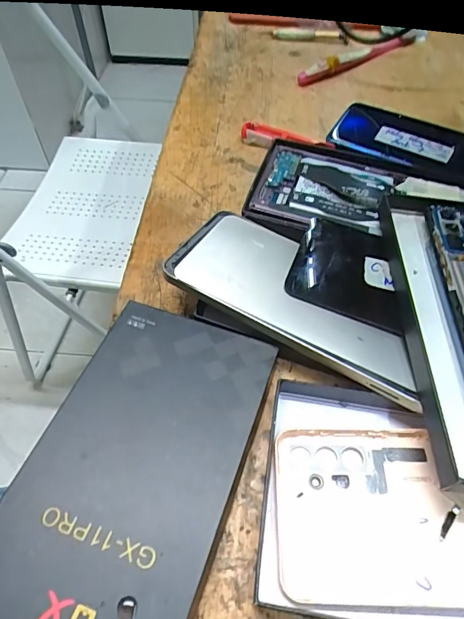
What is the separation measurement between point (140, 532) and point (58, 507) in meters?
0.04

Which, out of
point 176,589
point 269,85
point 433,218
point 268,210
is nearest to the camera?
point 176,589

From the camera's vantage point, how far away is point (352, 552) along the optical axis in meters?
0.19

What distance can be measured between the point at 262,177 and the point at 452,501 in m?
0.24

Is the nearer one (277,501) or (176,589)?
(176,589)

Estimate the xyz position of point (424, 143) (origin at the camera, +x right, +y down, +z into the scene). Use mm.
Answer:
(158, -137, 356)

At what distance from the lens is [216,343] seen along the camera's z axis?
0.24 metres

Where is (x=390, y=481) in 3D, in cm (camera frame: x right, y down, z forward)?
(7.7, 8.4, 21.0)

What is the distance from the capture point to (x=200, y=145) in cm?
36.1

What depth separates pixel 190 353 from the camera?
0.24m

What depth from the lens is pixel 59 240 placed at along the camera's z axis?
69.3 centimetres

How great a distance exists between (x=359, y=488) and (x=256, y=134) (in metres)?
0.28

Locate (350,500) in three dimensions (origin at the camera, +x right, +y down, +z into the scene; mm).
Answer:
(56, 91, 206)

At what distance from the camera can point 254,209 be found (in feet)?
0.99

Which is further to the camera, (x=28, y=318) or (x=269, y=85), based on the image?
(x=28, y=318)

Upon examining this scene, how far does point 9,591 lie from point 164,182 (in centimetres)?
27.2

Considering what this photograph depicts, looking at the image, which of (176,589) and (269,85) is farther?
(269,85)

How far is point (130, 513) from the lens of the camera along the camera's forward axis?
188 millimetres

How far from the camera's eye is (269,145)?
0.35 m

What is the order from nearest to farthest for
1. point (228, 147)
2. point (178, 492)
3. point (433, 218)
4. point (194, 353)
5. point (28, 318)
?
1. point (178, 492)
2. point (194, 353)
3. point (433, 218)
4. point (228, 147)
5. point (28, 318)

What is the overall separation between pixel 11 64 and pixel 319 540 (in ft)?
4.52

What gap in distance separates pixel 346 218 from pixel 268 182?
65mm

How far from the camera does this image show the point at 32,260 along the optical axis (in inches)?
26.82
